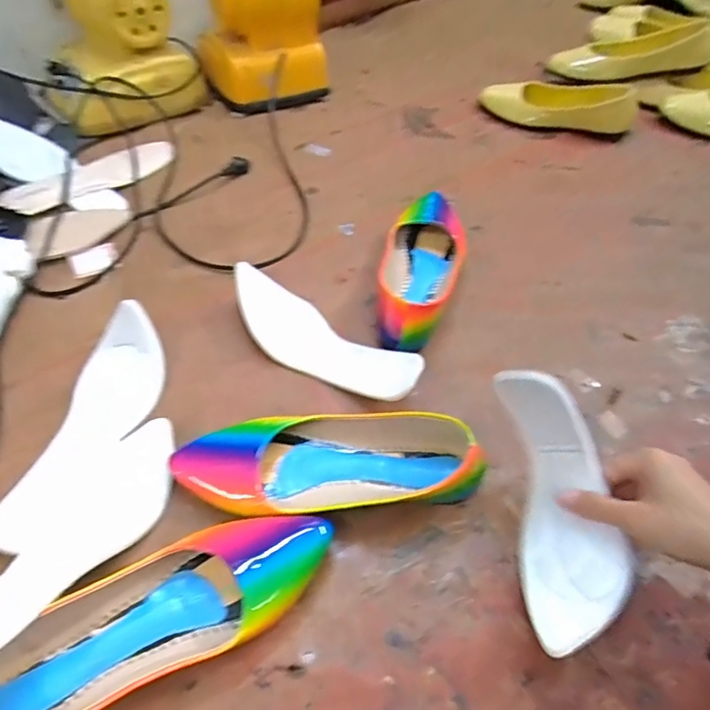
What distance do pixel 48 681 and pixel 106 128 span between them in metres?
0.679

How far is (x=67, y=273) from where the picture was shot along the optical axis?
1.992ft

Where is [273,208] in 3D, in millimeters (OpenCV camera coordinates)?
(-107, -192, 690)

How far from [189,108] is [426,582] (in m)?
0.774

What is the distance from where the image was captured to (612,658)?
378 mm

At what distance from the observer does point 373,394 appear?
0.479 meters

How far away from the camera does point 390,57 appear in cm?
103.7

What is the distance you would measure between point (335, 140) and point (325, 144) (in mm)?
23

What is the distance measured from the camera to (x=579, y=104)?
812mm

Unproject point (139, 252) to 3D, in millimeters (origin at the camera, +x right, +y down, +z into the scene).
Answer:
(-262, -125, 638)

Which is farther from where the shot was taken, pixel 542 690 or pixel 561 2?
pixel 561 2

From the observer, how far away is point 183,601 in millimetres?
382

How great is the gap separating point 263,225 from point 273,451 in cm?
32.5

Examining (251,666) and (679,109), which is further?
(679,109)

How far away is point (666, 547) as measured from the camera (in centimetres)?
34.9

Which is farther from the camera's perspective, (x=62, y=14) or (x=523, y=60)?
(x=523, y=60)

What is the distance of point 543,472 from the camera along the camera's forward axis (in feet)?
1.380

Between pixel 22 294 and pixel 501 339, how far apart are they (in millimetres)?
517

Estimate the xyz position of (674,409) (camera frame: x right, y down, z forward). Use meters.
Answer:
(0.308, 0.053, 0.508)

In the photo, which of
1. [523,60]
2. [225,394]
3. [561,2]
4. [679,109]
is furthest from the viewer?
[561,2]

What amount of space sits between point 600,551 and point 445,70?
0.926m

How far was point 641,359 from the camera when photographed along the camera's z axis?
544 mm

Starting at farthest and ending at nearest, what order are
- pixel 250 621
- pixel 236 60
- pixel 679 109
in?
pixel 679 109
pixel 236 60
pixel 250 621
